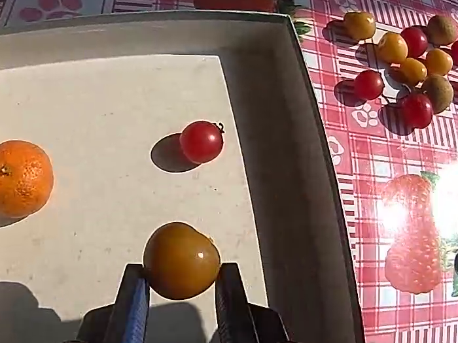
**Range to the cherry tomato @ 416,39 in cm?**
24.6 cm from the camera.

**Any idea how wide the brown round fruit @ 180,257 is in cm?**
Roughly 2.2 cm.

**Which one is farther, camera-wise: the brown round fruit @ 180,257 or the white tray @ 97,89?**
I think the white tray.

